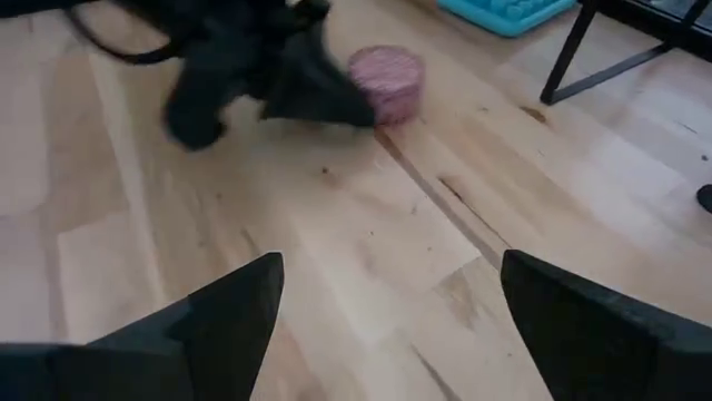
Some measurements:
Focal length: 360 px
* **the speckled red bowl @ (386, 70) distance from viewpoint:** 27.9 centimeters.
